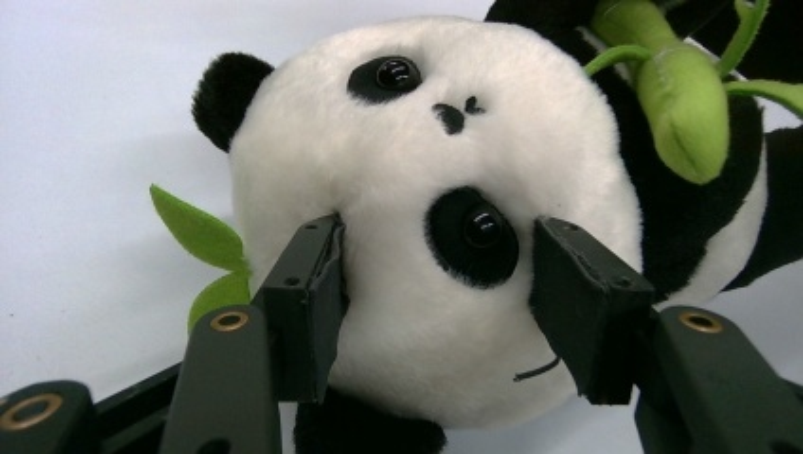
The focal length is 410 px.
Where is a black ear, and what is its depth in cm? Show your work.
Pixel: (226, 93)
Edge pixels: (204, 133), (246, 56)
Span in the image = √((246 − 204)² + (133 − 56)²) = 88 px
True span ≈ 2.8 cm
Distance from the camera = focal length × true span ÷ span in the image = 410 × 2.8 ÷ 88 = 13.0 cm
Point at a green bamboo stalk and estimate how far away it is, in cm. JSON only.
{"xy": [678, 104], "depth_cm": 10.2}
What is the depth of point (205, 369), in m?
0.054
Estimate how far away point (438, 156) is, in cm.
9.0
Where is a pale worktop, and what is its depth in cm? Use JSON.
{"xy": [86, 190], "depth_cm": 17.1}
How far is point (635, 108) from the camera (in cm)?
11.3
